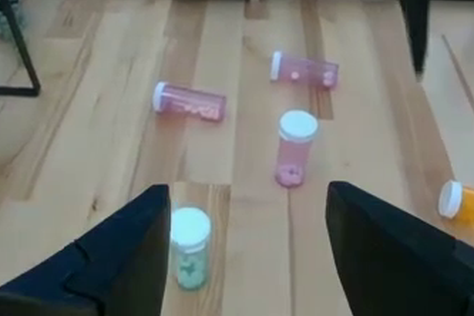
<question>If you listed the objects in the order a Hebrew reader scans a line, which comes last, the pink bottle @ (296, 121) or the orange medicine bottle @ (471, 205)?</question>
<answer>The pink bottle.</answer>
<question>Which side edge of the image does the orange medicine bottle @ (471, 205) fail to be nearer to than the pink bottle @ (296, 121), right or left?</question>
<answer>Left.</answer>
